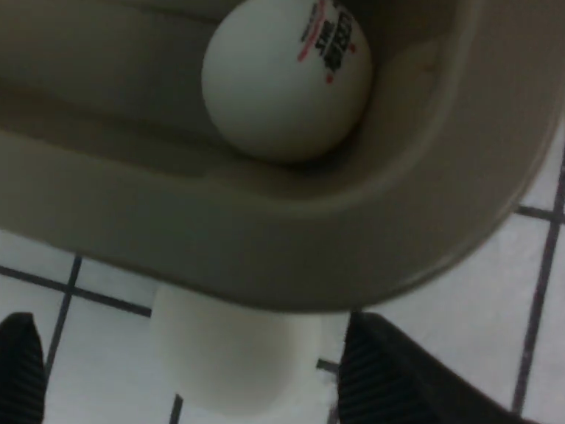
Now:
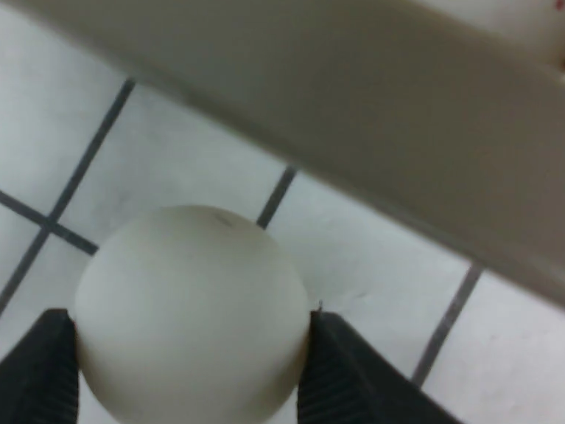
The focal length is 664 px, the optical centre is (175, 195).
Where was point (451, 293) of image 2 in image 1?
hidden
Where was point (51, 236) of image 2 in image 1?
[73, 296]
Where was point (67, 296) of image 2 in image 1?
[96, 339]
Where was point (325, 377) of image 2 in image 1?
on the gripper
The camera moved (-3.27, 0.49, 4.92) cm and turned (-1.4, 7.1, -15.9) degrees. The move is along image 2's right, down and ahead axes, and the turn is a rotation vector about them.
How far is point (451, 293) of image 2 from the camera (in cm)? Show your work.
Same point in image 1: hidden, so can't triangulate
Depth by eye ≈ 12.6 cm
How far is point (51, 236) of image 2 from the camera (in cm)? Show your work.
Same point in image 1: (73, 296)
Lens distortion: small
With the camera's turn undone = (73, 296) rotated by (1.4, -7.1, 15.9) degrees = (-34, 238)
Shift in x = -34 − 51 = -85 px
Pixels from centre = -34 − 175 = -209 px
Depth = (focal length × move right − pixels from centre × move ahead) ÷ shift = (664 × (-3.27) − (-209) × 4.92) ÷ (-85) = (-2171.28 − (-1028.28)) ÷ (-85) = -1143 ÷ (-85) = 13.4 cm
